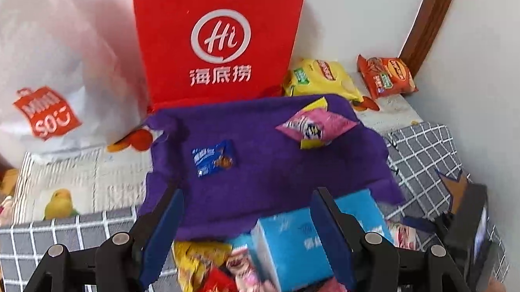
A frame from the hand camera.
If a cloth is pulled across the picture starting from the left edge, which gets covered first: the small blue packet seen at (211,160) or the yellow snack packet seen at (312,76)? -> the small blue packet
Hooking the white plastic bag seen at (53,86) and towing it leftward across the picture would take it which way, toward the centre or away from the centre? -> away from the centre
If the image were wrongly displayed as its mirror image, which way would one look from the yellow snack packet seen at (312,76) to find the small blue packet seen at (211,160), left or right? -> right
Assuming x increases rightward, does the white plastic bag seen at (53,86) have a larger x-coordinate than the image's centre pixel? -> no
